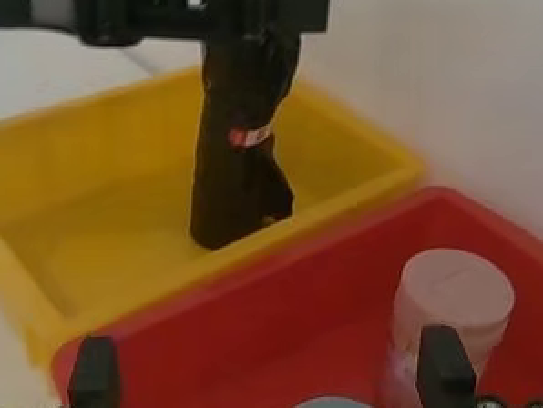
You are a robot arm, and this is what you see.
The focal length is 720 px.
Input: Depth reading at the spot at (64,20)? Reply in plain English.
Output: The depth of the spot at (64,20) is 221 millimetres.
Input: Which sits in front relative to the camera, the spot at (141,377) or the spot at (303,199)? Reply in plain English.
Output: Of the spot at (141,377) and the spot at (303,199), nearest the camera position is the spot at (141,377).
Input: Distance of the spot at (445,132) from the lens? Reply in plain English.
Output: As far as I can tell, the spot at (445,132) is 430 millimetres from the camera.
